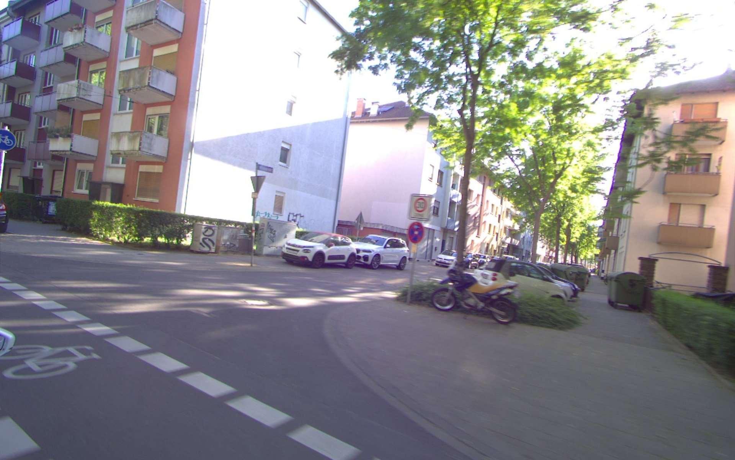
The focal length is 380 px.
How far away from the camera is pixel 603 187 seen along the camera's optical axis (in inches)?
355

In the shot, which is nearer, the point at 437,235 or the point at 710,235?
the point at 710,235

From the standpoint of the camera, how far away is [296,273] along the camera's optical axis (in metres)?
13.6

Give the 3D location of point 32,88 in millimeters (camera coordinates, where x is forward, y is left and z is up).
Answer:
(27082, 24111, 10468)

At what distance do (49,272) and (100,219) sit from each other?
7311 millimetres

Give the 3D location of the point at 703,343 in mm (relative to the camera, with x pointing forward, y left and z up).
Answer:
(6721, -5954, -1760)

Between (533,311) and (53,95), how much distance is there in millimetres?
31614

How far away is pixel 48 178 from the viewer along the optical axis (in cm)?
2470

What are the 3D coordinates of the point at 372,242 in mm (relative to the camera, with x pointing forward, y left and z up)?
(22045, -175, -108)

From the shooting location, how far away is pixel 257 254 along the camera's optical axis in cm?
1708

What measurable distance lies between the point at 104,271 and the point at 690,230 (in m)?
26.7

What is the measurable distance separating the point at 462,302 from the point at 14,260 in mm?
10436

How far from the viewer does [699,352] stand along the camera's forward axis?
7.40 meters

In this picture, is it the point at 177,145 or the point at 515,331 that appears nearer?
the point at 515,331

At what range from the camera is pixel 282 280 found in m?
11.4

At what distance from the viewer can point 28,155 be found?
23.7m

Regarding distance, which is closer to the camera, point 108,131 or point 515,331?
point 515,331

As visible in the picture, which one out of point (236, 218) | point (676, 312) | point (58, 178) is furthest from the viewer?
point (58, 178)

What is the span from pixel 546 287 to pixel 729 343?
663cm

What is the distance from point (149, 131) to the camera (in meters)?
18.7

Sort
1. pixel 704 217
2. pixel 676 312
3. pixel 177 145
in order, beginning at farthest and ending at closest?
pixel 704 217 → pixel 177 145 → pixel 676 312

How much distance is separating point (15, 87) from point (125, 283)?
106 feet

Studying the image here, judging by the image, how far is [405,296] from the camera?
35.3 ft
